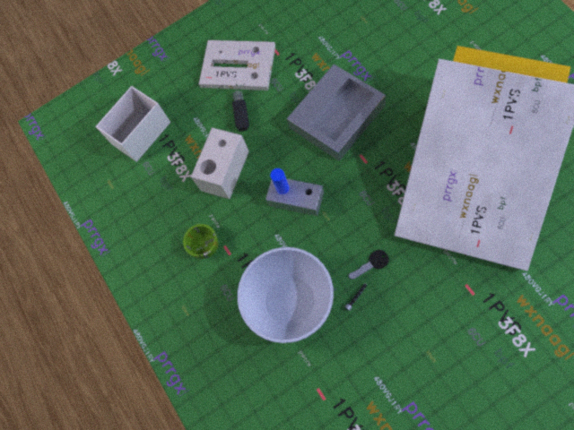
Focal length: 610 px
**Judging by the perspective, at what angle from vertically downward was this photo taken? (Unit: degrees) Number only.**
22

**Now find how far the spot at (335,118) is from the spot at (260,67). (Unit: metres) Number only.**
0.13

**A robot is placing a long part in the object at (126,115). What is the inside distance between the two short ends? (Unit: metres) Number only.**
0.07

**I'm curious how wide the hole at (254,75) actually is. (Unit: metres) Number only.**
0.01

